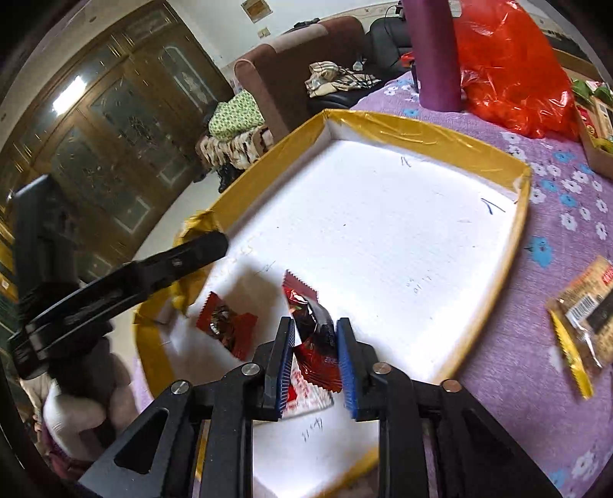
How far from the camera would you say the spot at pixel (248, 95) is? 145.5 centimeters
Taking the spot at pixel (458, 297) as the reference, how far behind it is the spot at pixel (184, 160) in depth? 227.0 centimeters
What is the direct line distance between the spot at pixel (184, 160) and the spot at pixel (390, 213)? 302.2 centimeters
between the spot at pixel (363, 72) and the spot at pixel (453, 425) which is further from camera the spot at pixel (363, 72)
